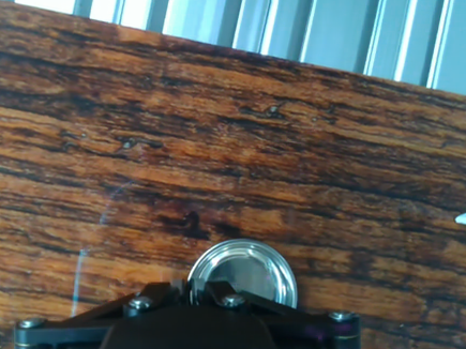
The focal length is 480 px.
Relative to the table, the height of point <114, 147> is 0.0 centimeters.
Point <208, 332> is 16.5 centimeters above the table.
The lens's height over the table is 27.0 centimeters.
